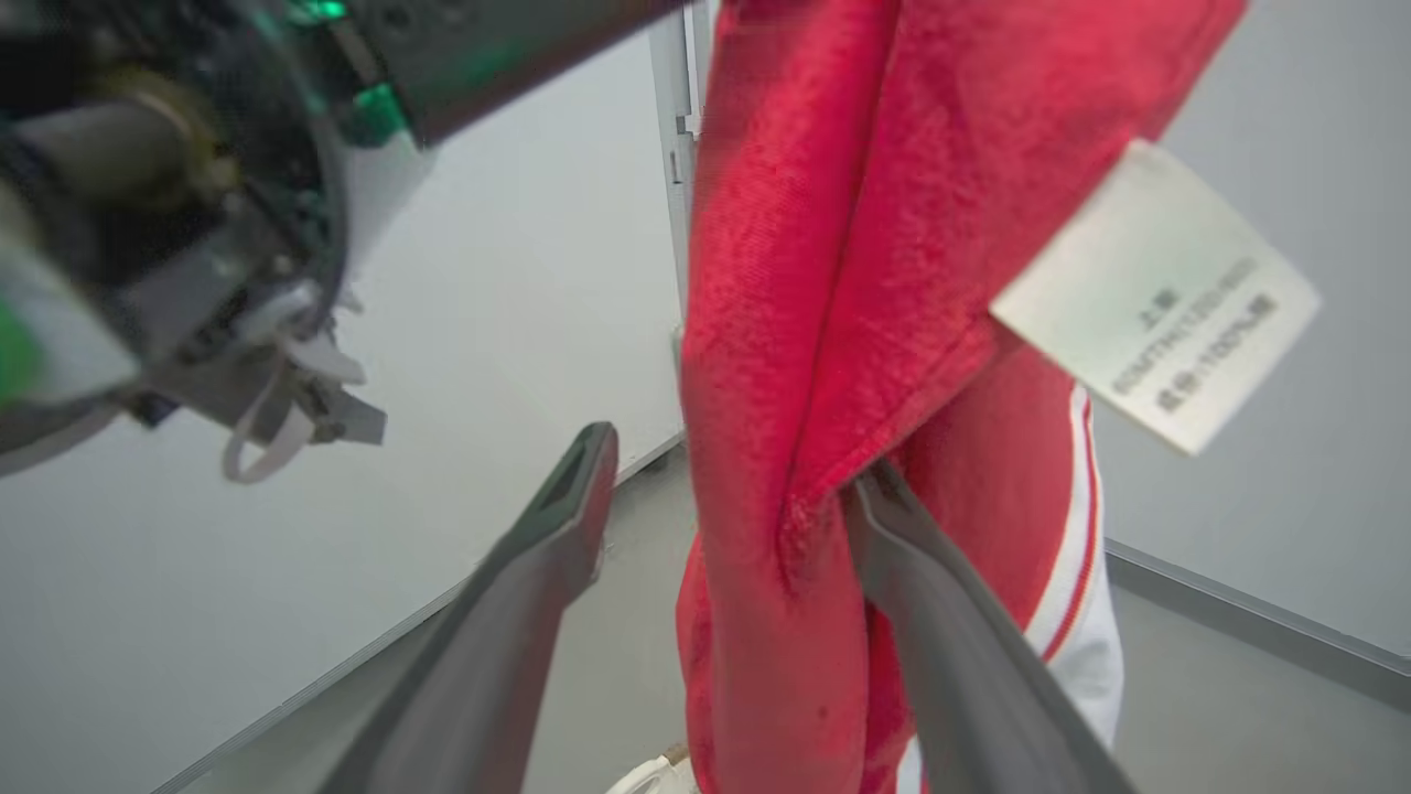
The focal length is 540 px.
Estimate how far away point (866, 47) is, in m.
0.074
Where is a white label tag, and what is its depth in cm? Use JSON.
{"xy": [1159, 299], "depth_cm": 6.4}
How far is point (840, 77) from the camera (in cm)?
7.5
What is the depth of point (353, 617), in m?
0.534
